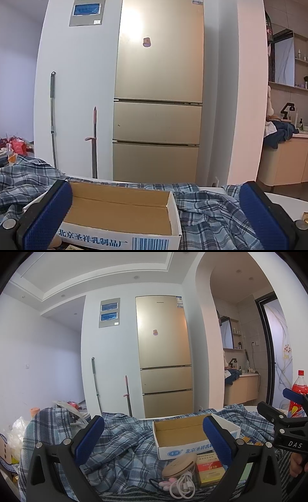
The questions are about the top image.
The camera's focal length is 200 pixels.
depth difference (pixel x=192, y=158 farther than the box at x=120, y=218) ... 82 cm
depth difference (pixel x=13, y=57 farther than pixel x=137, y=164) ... 138 cm
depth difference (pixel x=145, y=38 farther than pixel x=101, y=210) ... 73 cm
